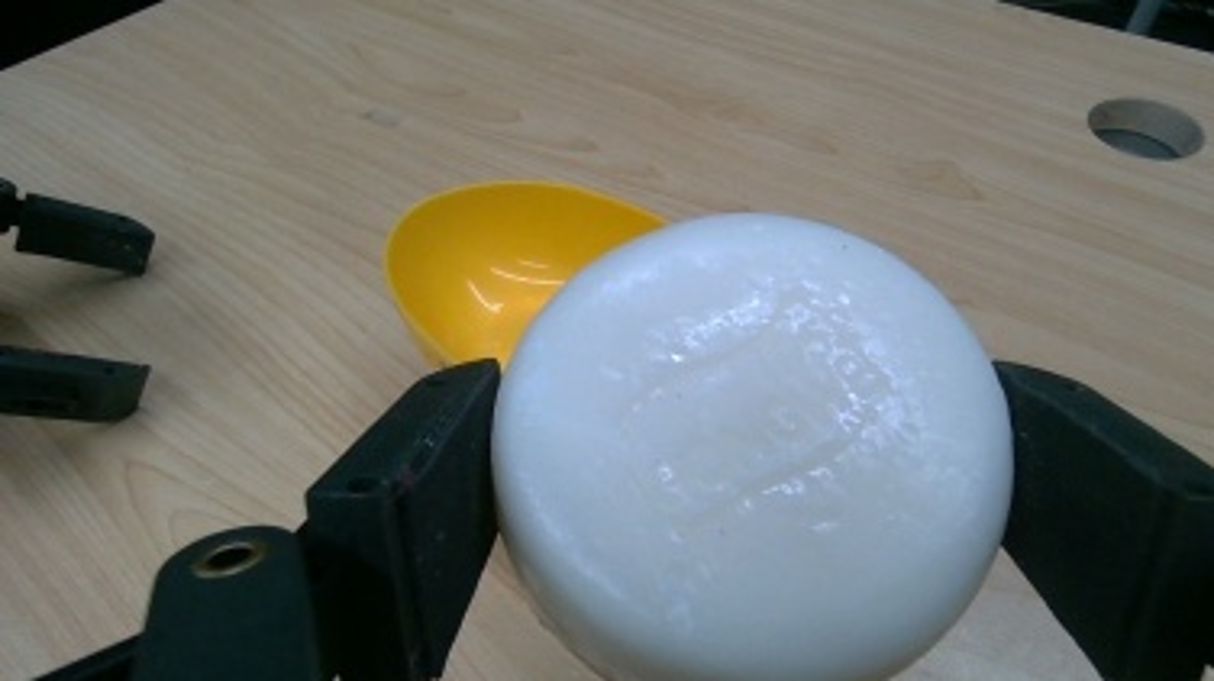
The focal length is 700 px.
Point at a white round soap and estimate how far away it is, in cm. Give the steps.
Pixel: (753, 443)
Opposite edges: (495, 466), (1008, 466)
Apparent span = 1008 − 495 = 513 px
Physical span ≈ 6.0 cm
Depth = focal length × physical span ÷ apparent span = 700 × 6.0 ÷ 513 = 8.2 cm
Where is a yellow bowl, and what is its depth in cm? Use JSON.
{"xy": [495, 240], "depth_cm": 23.5}
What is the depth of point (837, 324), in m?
0.084
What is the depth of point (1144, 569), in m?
0.069
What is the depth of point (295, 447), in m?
0.237
